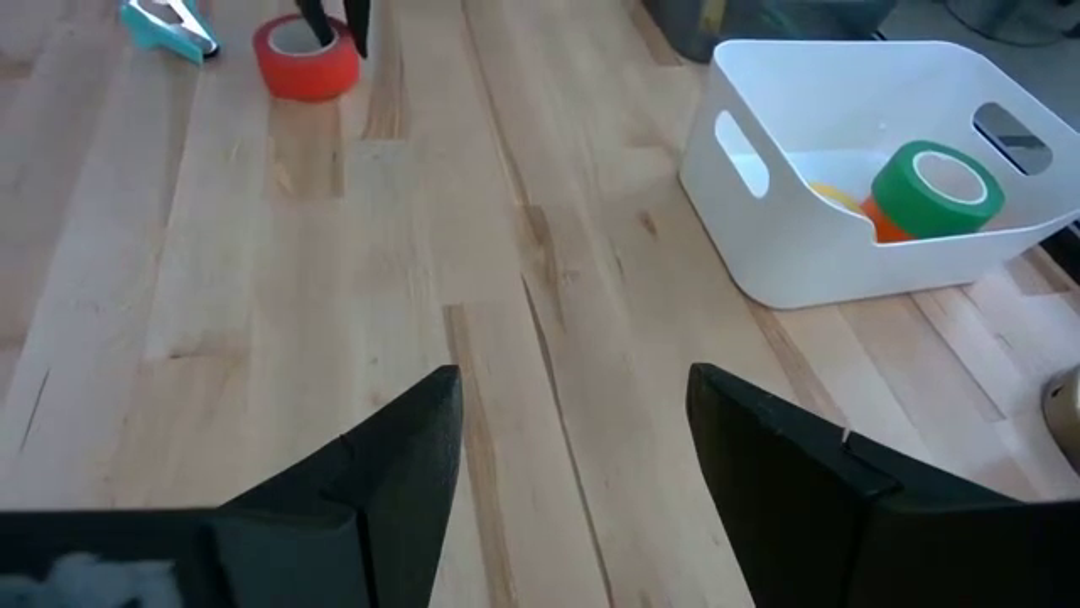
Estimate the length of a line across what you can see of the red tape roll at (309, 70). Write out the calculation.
True size ≈ 5.9 cm
Edge pixels: (261, 69), (354, 46)
Size in pixels = √((354 − 261)² + (69 − 46)²) = 96 px
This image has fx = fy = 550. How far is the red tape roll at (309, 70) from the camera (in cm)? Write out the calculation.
Distance = focal length × true size / size in pixels = 550 × 5.9 / 96 = 33.8 cm
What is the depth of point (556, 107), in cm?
38.4
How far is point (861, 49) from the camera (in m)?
0.333
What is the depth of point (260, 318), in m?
0.257
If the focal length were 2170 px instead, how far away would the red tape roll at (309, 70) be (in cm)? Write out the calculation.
Distance = focal length × true size / size in pixels = 2170 × 5.9 / 96 = 133.4 cm
